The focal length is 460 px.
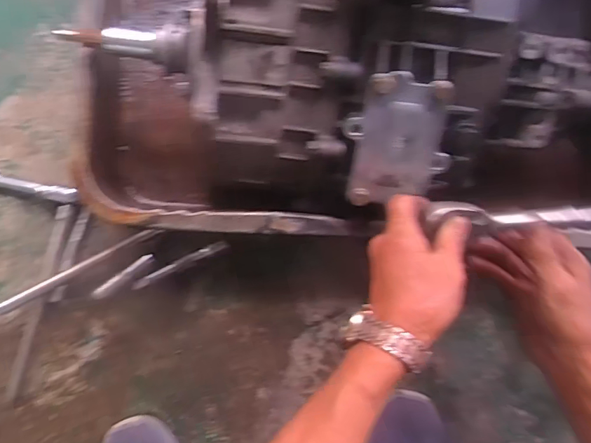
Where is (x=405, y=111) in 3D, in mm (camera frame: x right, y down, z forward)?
(98, -99, 423)

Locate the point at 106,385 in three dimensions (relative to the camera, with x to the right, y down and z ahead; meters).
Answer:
(-0.235, 0.205, 0.556)

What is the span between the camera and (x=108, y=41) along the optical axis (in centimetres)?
43.6

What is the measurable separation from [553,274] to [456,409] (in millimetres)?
304

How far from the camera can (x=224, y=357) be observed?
57.2 cm

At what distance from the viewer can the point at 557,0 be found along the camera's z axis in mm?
583

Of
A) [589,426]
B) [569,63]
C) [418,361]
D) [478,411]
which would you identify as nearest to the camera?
[418,361]

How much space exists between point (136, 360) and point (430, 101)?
1.473 feet

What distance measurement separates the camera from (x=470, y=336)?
619mm

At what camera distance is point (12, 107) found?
0.553 metres

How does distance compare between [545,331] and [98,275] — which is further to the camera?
[98,275]

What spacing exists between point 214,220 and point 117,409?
28.7cm

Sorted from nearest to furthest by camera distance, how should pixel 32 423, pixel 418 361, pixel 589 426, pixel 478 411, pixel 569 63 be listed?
pixel 418 361
pixel 589 426
pixel 569 63
pixel 32 423
pixel 478 411

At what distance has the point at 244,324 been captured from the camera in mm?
578

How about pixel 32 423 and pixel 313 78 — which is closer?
pixel 313 78

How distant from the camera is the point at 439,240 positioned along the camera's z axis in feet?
1.228

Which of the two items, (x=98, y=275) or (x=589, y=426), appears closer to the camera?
(x=589, y=426)

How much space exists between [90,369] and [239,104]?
0.375 meters

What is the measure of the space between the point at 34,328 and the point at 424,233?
465mm

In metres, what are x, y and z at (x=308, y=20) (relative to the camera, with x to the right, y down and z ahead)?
(0.010, -0.176, 0.404)

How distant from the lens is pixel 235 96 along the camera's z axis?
427mm

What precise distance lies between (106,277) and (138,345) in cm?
9.5

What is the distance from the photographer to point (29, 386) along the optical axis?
21.22 inches
